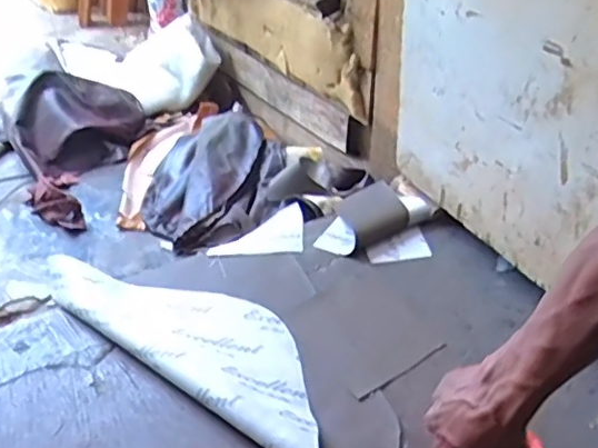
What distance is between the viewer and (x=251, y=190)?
3.902ft

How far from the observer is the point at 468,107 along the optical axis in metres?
0.83

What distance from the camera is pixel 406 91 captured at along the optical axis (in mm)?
942

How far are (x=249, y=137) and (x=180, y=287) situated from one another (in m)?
0.49

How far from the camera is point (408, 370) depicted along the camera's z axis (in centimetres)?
76.9

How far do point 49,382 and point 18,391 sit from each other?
0.04 meters

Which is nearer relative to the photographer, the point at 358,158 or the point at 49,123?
the point at 358,158

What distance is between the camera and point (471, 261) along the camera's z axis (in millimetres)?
922

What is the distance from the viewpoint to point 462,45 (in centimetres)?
80.5

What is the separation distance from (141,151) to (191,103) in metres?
0.18

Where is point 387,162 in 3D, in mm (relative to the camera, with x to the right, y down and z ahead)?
(150, -104, 1120)

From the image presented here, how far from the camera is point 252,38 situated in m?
1.32

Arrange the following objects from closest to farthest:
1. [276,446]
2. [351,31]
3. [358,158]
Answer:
[276,446] → [351,31] → [358,158]

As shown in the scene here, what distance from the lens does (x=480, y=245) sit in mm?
929

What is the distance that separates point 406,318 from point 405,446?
0.19 meters

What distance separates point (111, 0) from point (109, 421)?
168.2 centimetres

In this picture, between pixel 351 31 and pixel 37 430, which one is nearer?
pixel 37 430

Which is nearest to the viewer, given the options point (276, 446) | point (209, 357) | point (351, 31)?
point (276, 446)

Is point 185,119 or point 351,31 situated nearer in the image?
point 351,31

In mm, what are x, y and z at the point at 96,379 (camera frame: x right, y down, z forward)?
(-242, 186, 768)

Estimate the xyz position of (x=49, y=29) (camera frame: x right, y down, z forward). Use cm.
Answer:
(-76.6, -59.7, 199.7)

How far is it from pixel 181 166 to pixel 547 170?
746mm

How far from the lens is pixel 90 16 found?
2.09 metres
